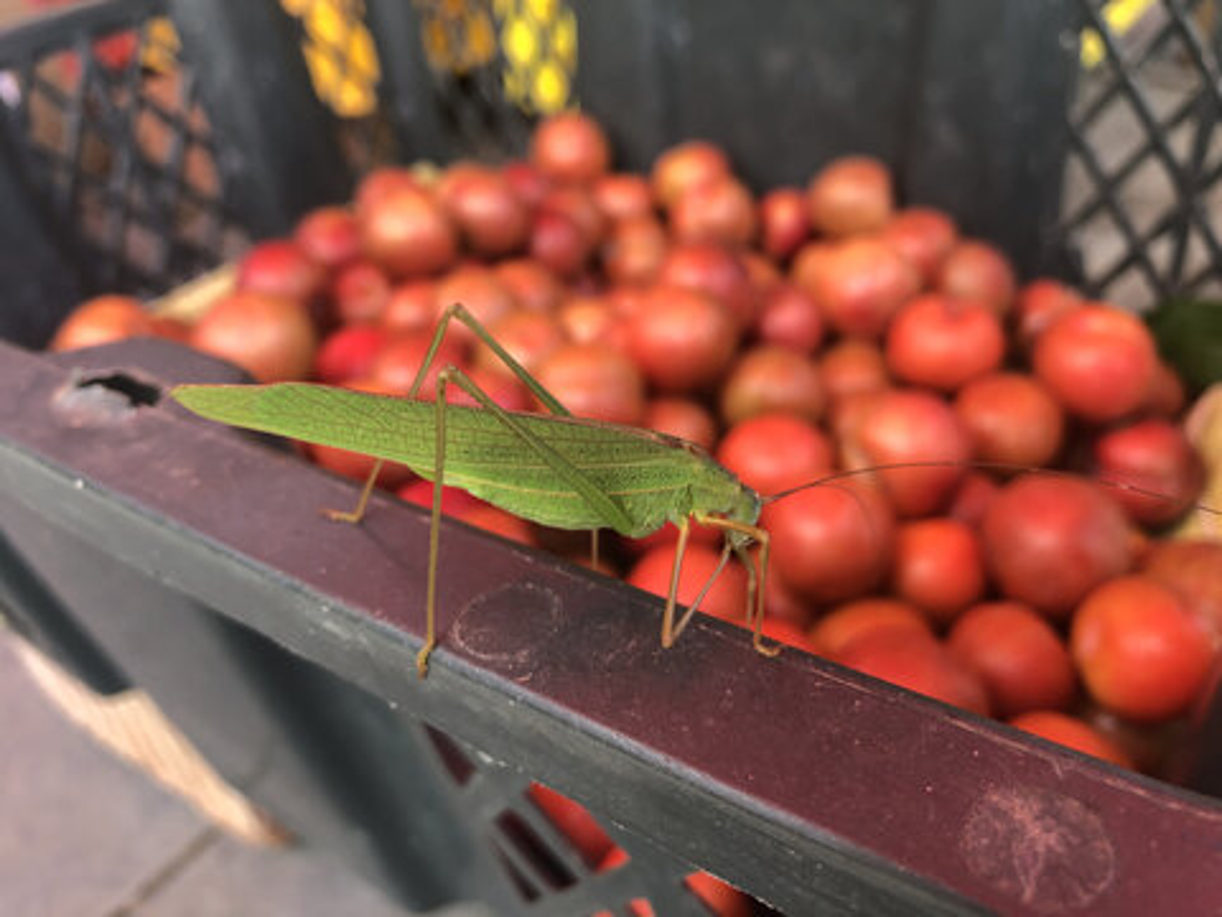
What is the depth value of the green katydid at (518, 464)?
Around 11.8cm.
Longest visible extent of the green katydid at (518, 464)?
My estimate is 6.2cm.
